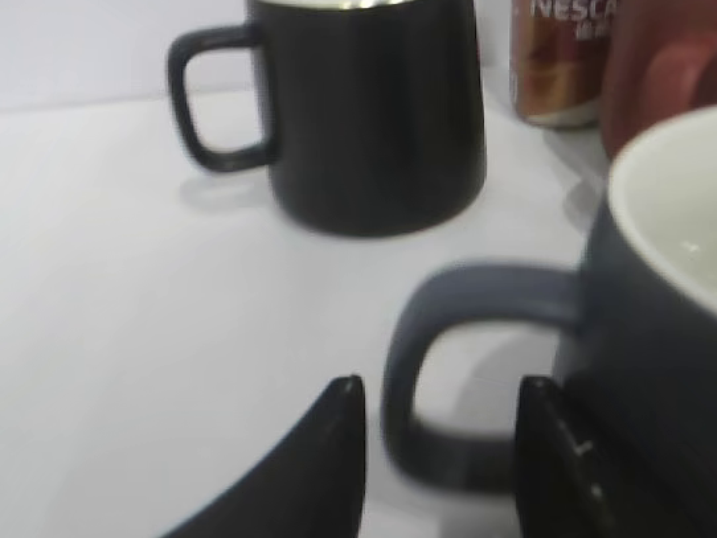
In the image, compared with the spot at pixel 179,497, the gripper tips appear higher.
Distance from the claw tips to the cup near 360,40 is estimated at 13.3 centimeters.
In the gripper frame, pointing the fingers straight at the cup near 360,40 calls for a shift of 2.3 centimeters left and 6.4 centimeters up.
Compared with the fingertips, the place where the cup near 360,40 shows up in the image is higher.
